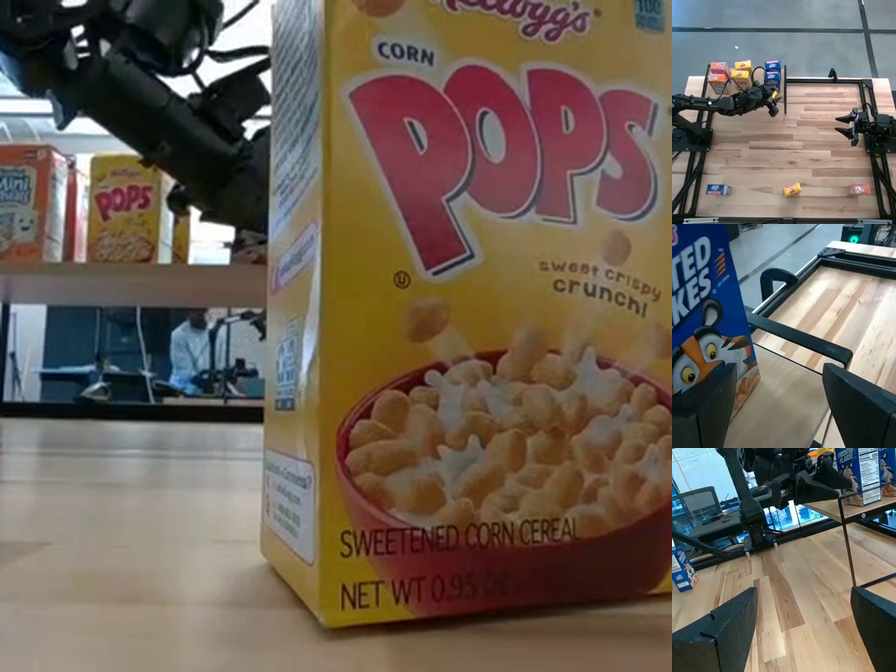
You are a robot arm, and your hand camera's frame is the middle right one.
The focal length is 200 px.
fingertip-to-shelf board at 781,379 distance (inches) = 1.5
